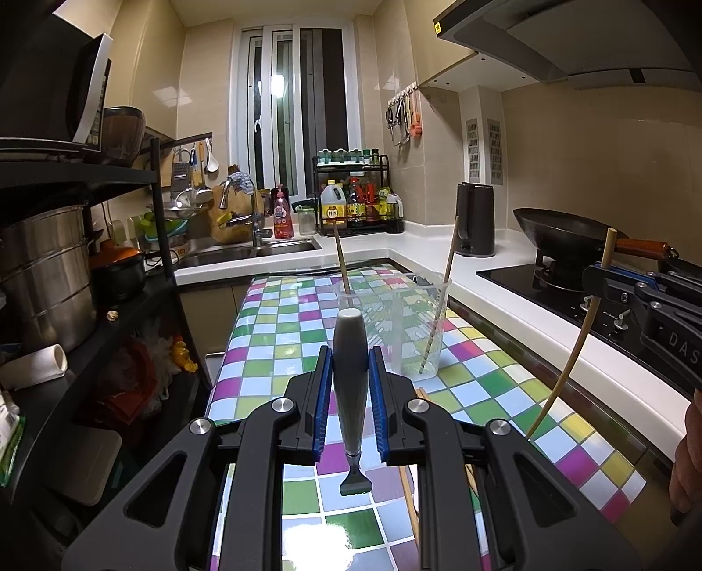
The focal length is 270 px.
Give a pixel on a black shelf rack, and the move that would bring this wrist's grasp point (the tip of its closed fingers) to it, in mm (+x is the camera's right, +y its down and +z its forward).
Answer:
(133, 313), offset (-563, 38, 397)

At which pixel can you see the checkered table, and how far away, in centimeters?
[272,334], 52.5 centimeters

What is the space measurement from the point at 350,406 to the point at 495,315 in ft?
1.490

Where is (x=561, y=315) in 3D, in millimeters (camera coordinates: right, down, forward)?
(404, 58, 402)

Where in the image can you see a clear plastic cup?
(394,319)

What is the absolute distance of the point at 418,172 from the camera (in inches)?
43.39

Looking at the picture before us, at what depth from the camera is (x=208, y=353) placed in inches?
37.45

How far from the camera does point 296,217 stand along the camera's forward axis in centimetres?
144.9

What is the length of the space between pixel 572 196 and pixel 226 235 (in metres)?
1.558

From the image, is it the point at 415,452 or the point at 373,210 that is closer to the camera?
the point at 415,452

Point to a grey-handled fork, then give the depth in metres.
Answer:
[350,374], 0.115 metres

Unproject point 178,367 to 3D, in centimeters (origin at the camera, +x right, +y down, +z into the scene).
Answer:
(-66.7, 31.7, 85.4)

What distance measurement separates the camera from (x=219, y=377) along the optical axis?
40.2 centimetres

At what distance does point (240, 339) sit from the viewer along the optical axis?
1.650 feet

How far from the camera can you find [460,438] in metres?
0.066

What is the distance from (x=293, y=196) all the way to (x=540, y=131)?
4.327 ft

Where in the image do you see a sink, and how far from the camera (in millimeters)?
[245, 251], 1288 millimeters

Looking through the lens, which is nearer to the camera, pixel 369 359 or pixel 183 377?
pixel 369 359

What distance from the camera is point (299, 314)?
615 mm

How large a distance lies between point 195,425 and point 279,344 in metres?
0.443

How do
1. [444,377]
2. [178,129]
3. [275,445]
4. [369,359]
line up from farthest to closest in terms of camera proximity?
[178,129] → [444,377] → [369,359] → [275,445]

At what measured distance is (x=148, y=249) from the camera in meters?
1.079
